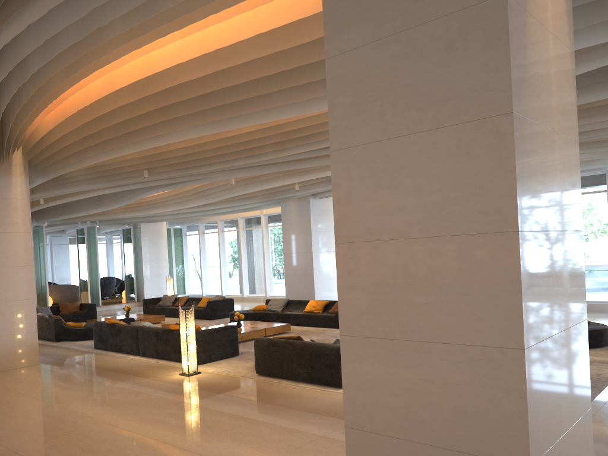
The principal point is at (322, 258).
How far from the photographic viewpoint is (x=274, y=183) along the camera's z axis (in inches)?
505

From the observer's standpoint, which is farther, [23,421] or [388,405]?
[23,421]

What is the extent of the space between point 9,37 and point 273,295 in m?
17.3

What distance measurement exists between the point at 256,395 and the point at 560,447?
14.6 feet

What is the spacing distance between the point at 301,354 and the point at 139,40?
14.3ft

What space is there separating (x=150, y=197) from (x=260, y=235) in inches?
213

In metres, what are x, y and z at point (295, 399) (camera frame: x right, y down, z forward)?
(-0.34, 1.77, 6.63)

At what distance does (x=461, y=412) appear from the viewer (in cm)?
303

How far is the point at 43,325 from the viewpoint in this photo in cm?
1306

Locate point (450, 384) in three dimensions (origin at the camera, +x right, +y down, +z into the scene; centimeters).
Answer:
(75, 73, 306)

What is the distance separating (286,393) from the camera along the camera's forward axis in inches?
273

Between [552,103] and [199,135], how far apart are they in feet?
16.6

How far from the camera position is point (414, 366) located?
3.21 metres

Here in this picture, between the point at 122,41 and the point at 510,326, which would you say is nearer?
the point at 510,326

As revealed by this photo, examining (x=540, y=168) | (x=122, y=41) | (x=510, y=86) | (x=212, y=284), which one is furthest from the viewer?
(x=212, y=284)

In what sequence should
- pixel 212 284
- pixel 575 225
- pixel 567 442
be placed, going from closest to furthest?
pixel 567 442 → pixel 575 225 → pixel 212 284

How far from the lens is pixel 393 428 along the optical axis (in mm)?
3334

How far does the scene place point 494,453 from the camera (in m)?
2.91

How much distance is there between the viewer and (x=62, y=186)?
11.7 meters

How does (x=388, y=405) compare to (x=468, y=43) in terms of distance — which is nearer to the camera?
(x=468, y=43)

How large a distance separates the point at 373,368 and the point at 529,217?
134cm

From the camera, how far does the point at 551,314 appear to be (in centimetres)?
313

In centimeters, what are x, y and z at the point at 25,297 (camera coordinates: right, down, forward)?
(-553, 72, 982)
